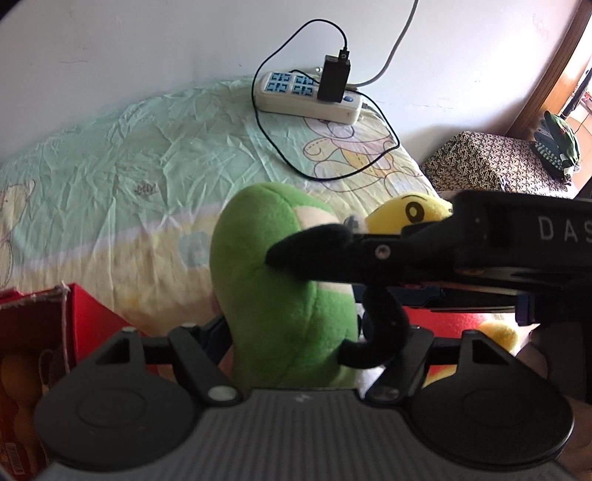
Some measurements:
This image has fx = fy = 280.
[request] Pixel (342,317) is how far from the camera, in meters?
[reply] 0.105 m.
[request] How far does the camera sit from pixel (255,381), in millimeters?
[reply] 99 mm.
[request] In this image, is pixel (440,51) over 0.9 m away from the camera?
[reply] No.
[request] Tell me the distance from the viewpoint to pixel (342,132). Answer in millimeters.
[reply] 391 mm.
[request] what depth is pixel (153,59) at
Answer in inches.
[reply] 13.1 in.
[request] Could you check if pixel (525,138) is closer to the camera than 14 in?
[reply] No.
